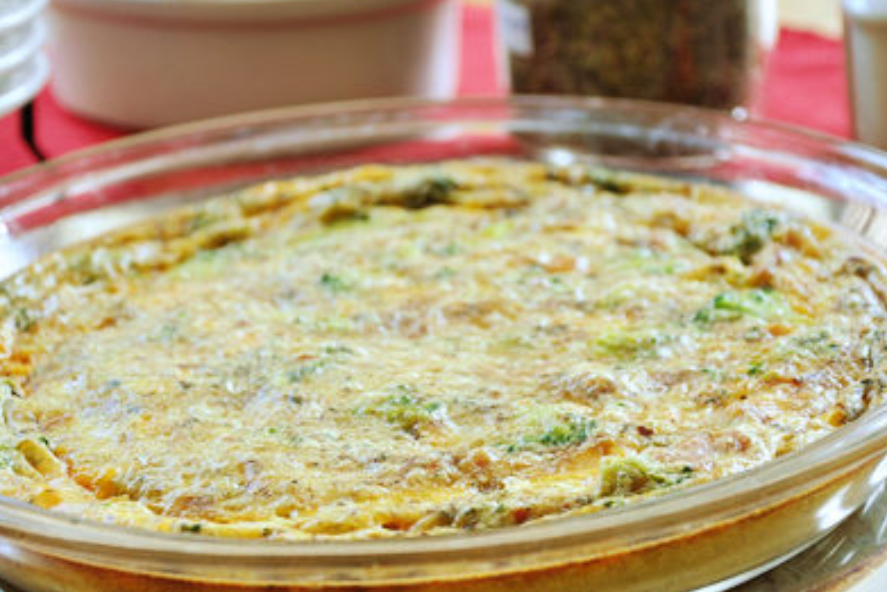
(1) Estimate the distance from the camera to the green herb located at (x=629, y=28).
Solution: 74.2 cm from the camera.
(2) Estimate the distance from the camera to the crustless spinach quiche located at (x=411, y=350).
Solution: 59.9 cm from the camera.
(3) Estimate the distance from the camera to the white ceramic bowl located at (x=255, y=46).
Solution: 77.5 cm from the camera.
